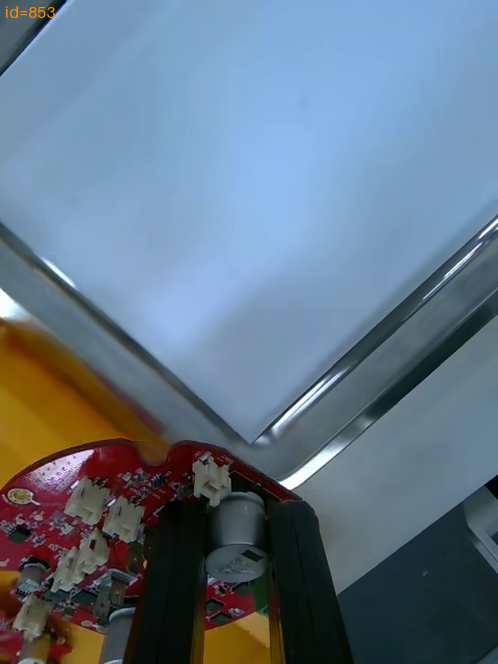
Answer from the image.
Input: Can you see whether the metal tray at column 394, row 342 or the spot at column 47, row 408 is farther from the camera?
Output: metal tray at column 394, row 342
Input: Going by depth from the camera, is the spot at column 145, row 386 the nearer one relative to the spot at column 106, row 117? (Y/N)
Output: N
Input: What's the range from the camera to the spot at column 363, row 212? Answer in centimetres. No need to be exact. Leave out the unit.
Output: 21
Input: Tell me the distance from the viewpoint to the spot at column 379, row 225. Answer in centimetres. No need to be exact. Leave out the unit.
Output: 21
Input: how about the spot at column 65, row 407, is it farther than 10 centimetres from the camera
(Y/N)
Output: Y
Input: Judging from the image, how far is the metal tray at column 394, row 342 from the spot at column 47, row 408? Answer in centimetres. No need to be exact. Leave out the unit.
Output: 18
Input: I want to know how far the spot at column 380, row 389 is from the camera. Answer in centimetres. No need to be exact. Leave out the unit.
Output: 21
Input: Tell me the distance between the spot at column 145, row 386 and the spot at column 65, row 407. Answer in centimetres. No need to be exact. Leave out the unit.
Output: 4
